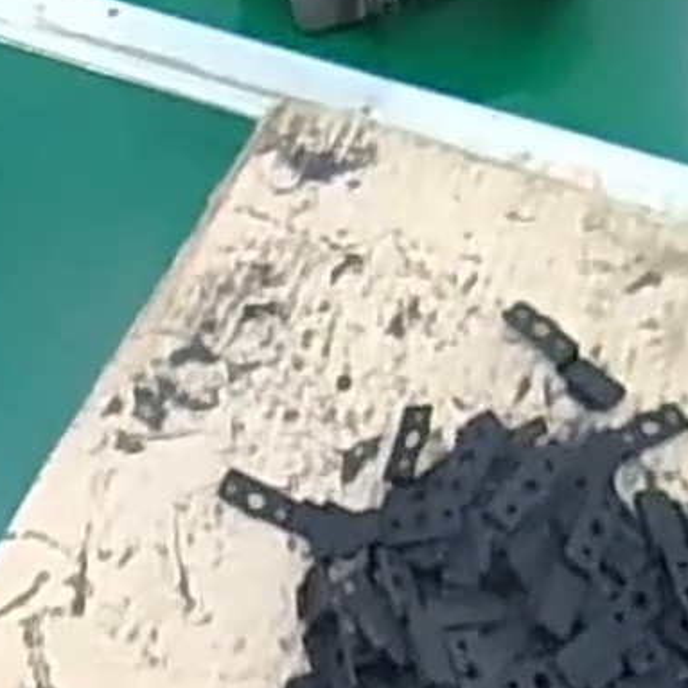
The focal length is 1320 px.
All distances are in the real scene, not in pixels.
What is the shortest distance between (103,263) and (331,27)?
0.158 metres

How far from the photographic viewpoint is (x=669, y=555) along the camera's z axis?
1.444 feet

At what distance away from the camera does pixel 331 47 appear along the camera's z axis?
62.7 centimetres

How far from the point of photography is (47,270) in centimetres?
51.4

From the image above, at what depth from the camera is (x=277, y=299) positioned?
0.507m

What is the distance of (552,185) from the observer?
0.541m

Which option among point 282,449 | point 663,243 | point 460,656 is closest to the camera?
point 460,656

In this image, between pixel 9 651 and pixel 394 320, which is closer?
pixel 9 651

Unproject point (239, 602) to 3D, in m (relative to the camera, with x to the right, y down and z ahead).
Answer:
(-0.035, 0.086, 0.441)

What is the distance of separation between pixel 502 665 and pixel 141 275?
0.202 meters

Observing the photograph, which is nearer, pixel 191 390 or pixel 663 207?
pixel 191 390

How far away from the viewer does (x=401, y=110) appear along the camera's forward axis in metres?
0.558

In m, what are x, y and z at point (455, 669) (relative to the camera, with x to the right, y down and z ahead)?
(0.033, 0.097, 0.408)

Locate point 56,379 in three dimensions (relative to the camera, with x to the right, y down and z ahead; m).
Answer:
(-0.108, 0.014, 0.488)

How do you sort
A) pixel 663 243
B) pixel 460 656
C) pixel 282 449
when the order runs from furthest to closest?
pixel 663 243, pixel 282 449, pixel 460 656

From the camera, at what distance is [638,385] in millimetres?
493

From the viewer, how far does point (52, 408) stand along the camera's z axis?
48.2cm

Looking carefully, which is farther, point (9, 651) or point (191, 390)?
point (191, 390)

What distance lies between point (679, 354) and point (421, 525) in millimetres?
127

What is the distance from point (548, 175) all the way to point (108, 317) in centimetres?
18.8

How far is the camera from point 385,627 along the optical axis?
41.8 centimetres

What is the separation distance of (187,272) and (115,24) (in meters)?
0.145

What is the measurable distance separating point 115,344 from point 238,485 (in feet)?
0.254
